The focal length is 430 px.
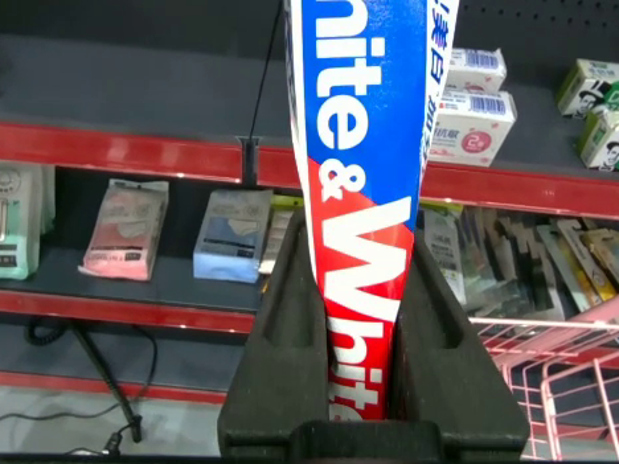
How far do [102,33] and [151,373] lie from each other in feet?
2.64

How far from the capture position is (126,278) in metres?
0.75

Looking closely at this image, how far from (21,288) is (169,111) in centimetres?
51.5

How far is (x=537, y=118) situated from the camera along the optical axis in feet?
1.49

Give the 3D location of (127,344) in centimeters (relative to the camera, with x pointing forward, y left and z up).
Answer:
(107.7, 45.2, -28.1)

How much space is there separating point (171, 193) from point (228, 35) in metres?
0.42

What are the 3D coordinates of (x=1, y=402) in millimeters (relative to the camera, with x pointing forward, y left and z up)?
(1114, 795, -442)

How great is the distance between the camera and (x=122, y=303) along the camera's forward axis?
74.3 centimetres

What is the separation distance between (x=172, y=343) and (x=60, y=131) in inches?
30.89

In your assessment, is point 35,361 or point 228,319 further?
point 35,361

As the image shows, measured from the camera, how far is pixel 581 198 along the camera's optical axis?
1.367ft

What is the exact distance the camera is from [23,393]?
1125 millimetres

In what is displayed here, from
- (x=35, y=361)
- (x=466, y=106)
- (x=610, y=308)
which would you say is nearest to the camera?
(x=466, y=106)

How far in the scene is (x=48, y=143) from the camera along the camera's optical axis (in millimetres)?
408

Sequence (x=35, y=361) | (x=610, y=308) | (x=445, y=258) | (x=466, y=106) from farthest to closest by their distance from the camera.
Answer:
(x=35, y=361) > (x=445, y=258) > (x=610, y=308) > (x=466, y=106)

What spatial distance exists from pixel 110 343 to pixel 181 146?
85.0 cm

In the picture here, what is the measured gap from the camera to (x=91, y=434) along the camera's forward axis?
3.542 ft

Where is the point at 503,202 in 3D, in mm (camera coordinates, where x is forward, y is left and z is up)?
(423, -191, 28)

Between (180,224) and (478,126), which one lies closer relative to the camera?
(478,126)

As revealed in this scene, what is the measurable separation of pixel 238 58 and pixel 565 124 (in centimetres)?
36.2

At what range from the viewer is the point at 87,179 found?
873mm

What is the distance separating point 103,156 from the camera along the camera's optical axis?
41.4cm

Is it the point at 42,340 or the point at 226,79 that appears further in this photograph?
the point at 42,340
